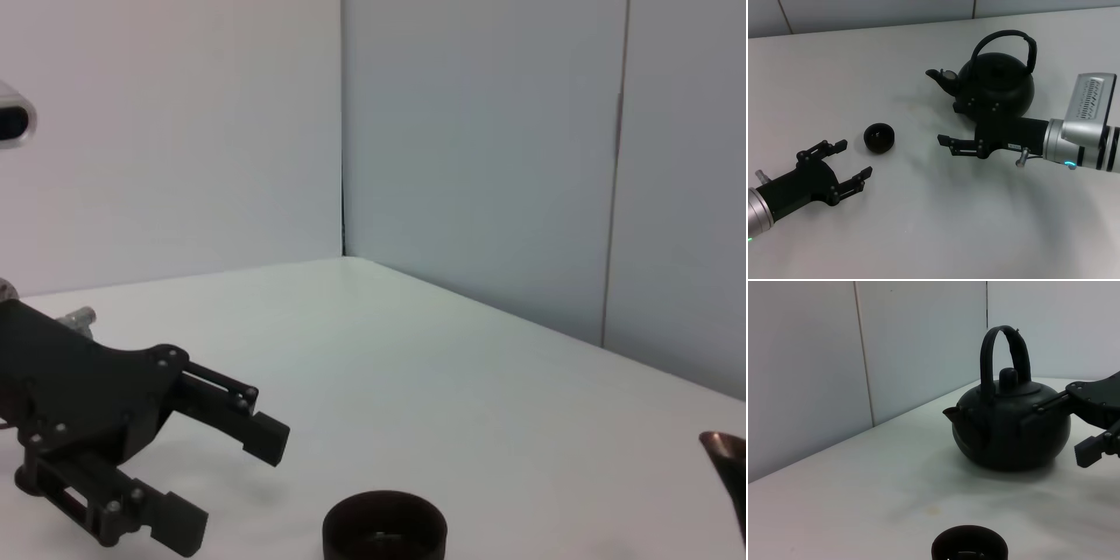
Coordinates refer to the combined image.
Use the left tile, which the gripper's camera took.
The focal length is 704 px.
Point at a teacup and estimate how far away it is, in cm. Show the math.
Position in the image: (385, 532)
Endpoints: (323, 525), (446, 525)
Size in the image = 446 - 323 = 123 px
Real size: about 5.2 cm
Distance = focal length * real size / size in the image = 704 * 5.2 / 123 = 29.8 cm
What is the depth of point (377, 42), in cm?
76.8
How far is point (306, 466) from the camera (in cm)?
38.9
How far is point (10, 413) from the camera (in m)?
0.288
